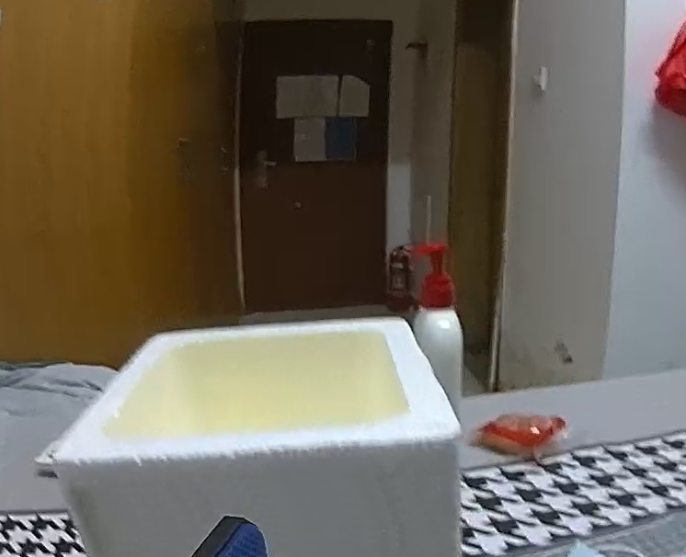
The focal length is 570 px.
what is the distance from camera to the surface at [367, 153] minus the distance to the surface at [531, 83]
In metres, please.
Roughly 2.03 m farther from the camera.
what is the distance from camera to the surface at [377, 120] minus the distance to the surface at [254, 413]
In metres, please.
Roughly 3.53 m farther from the camera.
what is the distance from camera to the surface at [243, 115] minus the distance to the surface at [107, 554]
In metres, please.
Roughly 3.61 m farther from the camera.
distance from camera to the surface at [238, 454], in metres?
0.21 m.
Estimate how far the surface at [367, 153] lies from the surface at [254, 413] in the physical scene. In metres, please.
The distance is about 3.71 m.
